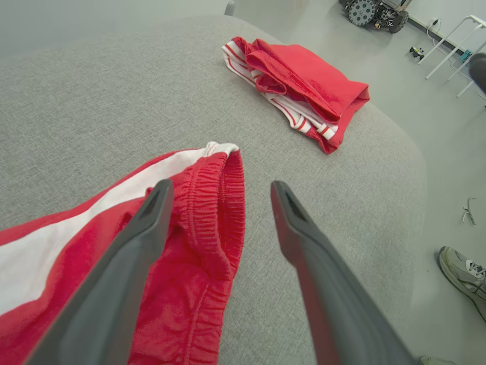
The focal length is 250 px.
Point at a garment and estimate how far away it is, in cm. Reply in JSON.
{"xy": [301, 84], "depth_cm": 29.2}
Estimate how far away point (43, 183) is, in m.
0.169
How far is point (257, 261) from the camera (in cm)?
18.4
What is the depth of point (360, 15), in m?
2.210
